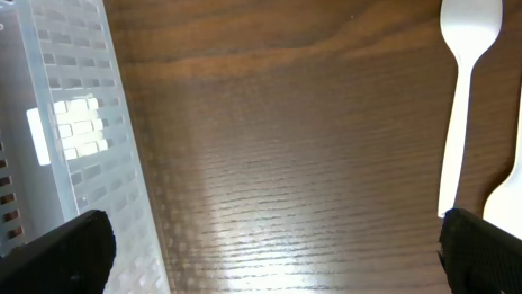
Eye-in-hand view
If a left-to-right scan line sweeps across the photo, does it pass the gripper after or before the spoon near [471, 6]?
before
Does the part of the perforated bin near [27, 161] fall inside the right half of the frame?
no
